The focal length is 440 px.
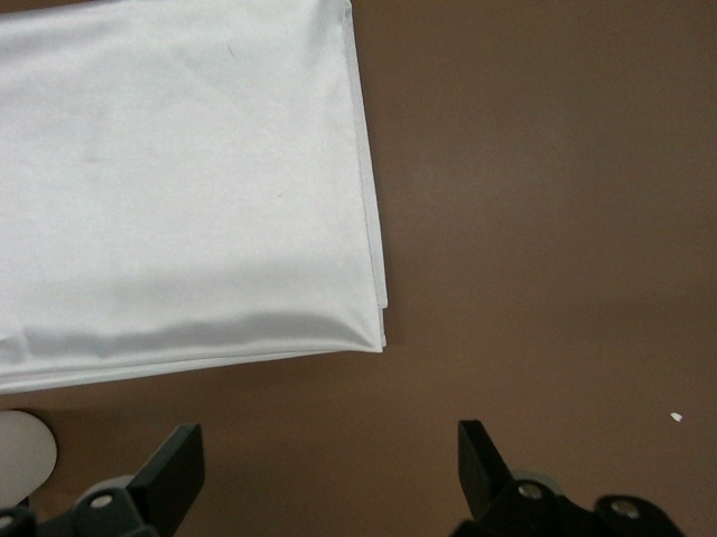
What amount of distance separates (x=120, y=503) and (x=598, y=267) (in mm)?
424

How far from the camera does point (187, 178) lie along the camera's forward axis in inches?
16.10

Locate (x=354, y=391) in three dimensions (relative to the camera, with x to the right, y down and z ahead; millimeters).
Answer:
(-6, 118, 424)

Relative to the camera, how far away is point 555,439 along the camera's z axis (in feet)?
1.396

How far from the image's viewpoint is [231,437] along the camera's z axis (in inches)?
16.89

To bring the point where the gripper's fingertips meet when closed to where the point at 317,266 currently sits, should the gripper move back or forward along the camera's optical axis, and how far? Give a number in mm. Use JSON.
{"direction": "forward", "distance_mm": 245}

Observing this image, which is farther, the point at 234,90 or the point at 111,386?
the point at 111,386

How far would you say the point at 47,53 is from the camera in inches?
15.88

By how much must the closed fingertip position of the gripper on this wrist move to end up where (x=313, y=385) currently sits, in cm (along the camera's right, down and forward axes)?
(-3.6, 5.3, 26.0)

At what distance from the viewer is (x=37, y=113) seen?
0.408 m

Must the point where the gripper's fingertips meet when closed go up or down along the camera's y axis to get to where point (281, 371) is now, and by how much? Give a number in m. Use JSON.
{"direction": "down", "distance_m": 0.040}

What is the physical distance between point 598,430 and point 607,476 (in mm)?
49

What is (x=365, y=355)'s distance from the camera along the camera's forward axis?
1.383 feet

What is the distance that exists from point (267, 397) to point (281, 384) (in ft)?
0.066

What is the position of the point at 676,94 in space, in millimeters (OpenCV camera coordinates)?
(292, -163, 397)

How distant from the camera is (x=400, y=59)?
0.399 m

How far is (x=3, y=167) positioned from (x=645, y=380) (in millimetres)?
654

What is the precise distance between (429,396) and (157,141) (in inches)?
14.09

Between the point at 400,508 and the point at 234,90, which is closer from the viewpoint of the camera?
the point at 234,90

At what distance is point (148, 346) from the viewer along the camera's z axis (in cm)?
41.1

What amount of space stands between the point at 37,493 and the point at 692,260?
69.0 centimetres

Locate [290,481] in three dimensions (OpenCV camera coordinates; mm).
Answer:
(-70, 212, 432)

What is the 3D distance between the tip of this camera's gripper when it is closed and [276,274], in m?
0.262

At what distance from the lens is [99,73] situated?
40.3 centimetres
